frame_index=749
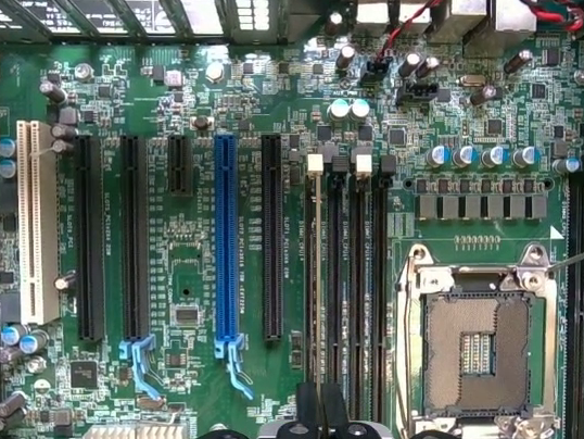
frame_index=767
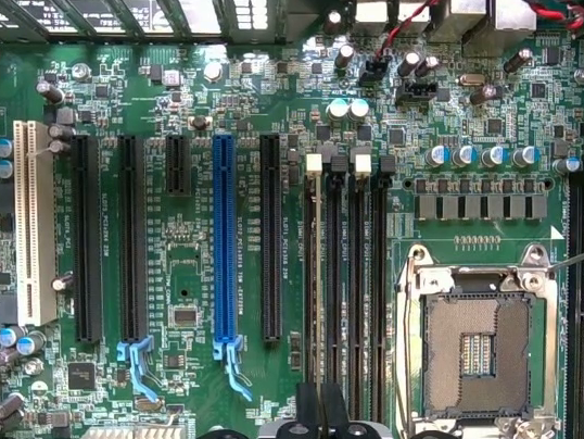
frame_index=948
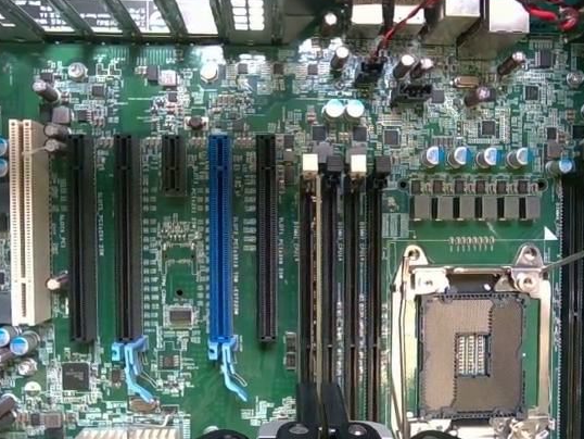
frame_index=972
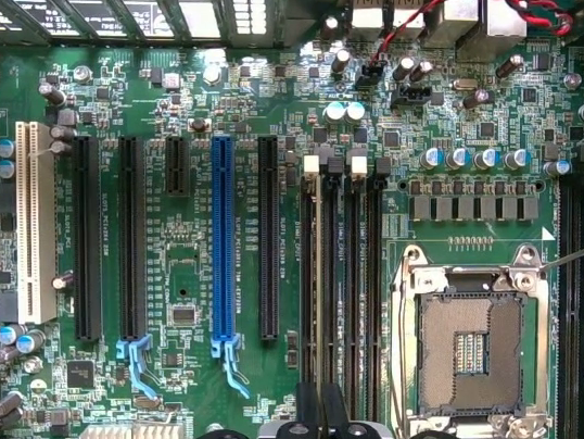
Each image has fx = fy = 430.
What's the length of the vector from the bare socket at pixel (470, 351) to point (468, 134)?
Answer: Around 104mm.
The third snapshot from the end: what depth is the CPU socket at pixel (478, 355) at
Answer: 199mm or so.
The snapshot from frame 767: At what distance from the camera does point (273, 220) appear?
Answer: Approximately 194mm.
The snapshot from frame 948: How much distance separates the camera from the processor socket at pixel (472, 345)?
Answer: It's about 200mm away.
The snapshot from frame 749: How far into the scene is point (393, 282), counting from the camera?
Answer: That's 199mm.
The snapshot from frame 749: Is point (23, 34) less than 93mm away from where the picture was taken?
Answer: No
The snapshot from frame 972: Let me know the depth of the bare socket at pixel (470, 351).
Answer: 203mm, roughly.
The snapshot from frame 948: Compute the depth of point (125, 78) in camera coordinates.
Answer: Point (125, 78) sits about 195mm away.
